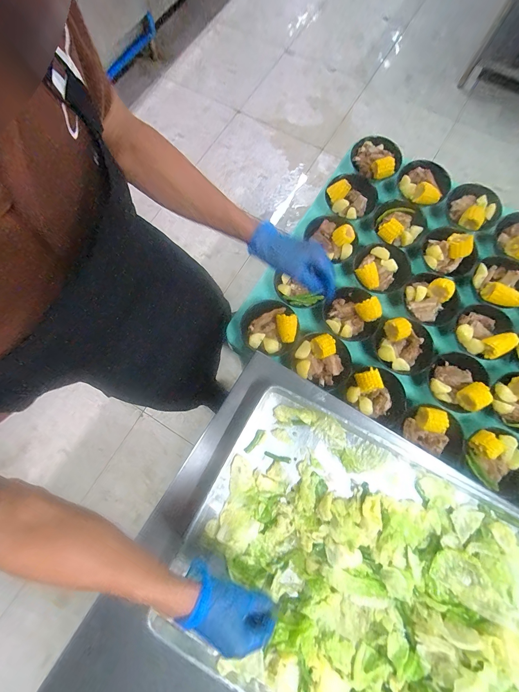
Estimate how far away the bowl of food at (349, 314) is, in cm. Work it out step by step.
Edge pixels: (322, 314), (382, 314)
Actual size ≈ 14.8 cm
Apparent size = 382 - 322 = 60 px
Focal length ≈ 290 px
Distance from the camera = focal length · actual size / apparent size = 290 · 14.8 / 60 = 71.5 cm
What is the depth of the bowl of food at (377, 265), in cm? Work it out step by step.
Edge pixels: (352, 268), (410, 268)
Actual size ≈ 15.2 cm
Apparent size = 410 - 352 = 58 px
Distance from the camera = focal length · actual size / apparent size = 290 · 15.2 / 58 = 76.0 cm
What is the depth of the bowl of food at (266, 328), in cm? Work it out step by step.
Edge pixels: (240, 328), (299, 328)
Actual size ≈ 14.1 cm
Apparent size = 299 - 240 = 59 px
Distance from the camera = focal length · actual size / apparent size = 290 · 14.1 / 59 = 69.3 cm
